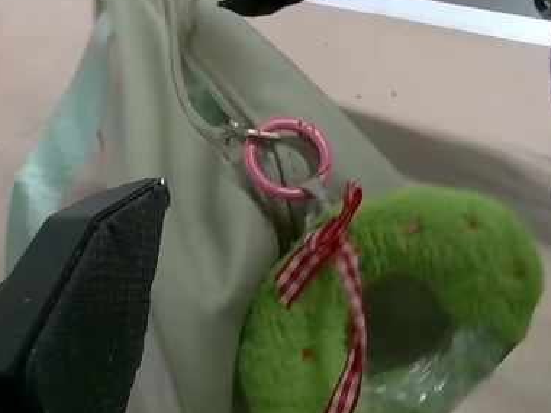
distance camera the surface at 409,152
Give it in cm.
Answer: 42.8cm
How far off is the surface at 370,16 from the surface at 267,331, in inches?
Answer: 22.7in
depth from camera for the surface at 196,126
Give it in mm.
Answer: 177mm
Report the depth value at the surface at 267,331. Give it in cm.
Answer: 14.4cm
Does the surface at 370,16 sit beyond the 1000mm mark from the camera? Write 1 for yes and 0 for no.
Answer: 0
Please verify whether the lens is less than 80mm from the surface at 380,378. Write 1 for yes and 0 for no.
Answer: 0
